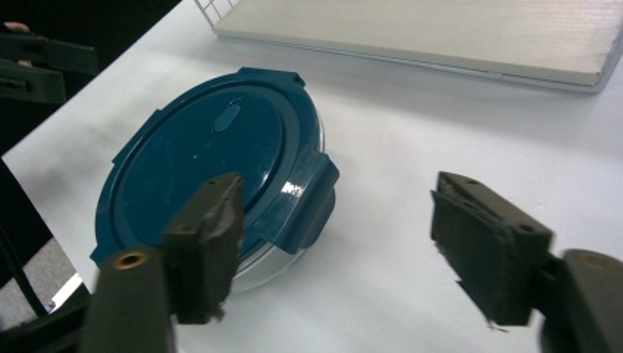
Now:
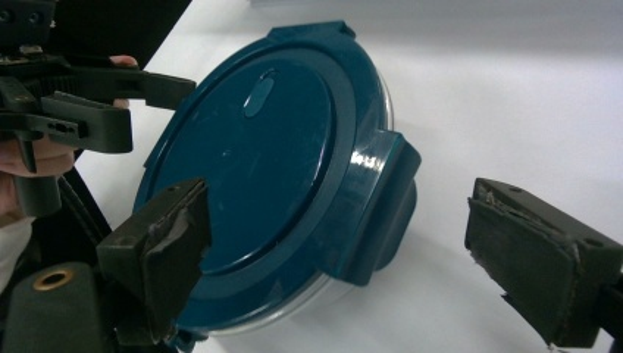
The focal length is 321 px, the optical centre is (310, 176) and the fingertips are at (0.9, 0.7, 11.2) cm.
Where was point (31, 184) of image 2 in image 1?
out of view
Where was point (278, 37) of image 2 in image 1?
[246, 75]
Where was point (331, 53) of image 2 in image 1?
[286, 95]
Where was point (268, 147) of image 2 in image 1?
[230, 154]
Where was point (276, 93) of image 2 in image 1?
[242, 117]
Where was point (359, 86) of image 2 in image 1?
[303, 121]
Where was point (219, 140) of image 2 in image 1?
[191, 146]
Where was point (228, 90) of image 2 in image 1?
[202, 108]
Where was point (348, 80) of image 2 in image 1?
[297, 116]
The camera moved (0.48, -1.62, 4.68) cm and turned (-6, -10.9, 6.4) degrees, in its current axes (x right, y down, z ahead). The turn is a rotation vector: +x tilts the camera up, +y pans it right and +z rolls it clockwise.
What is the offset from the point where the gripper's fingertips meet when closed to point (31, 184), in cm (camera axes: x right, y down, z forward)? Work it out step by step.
Match in image 1: out of view, so can't triangulate
Estimated depth: about 21.7 cm
Right of the camera: about -19.1 cm
Down from the camera: about 0.6 cm
From the fingertips = (right, down, depth) - fingertips = (-19.1, 0.6, 21.7) - (0.9, 0.7, 11.2) = (-20.0, -0.1, 10.5) cm
Would the fingertips close on that exact spot? no
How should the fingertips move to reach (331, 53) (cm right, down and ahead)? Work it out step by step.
Match in image 1: (286, 95)
Lens distortion: small
Without the rotation = (286, 95) rotated by (6, 10.9, -6.4) degrees = (336, 58)
Disparity in x = 336 - 331 = 5 px, too small to triangulate
Estimated depth: about 13.4 cm
Right of the camera = (x - centre x) * depth / focal length = (331 - 310) * 13.4 / 321 = 0.9 cm
Down from the camera = (y - centre y) * depth / focal length = (53 - 176) * 13.4 / 321 = -5.1 cm
From the fingertips = (right, down, depth) - fingertips = (0.9, -5.1, 13.4) - (0.9, 0.7, 11.2) = (0.0, -5.8, 2.2) cm
Would the fingertips close on that exact spot? no
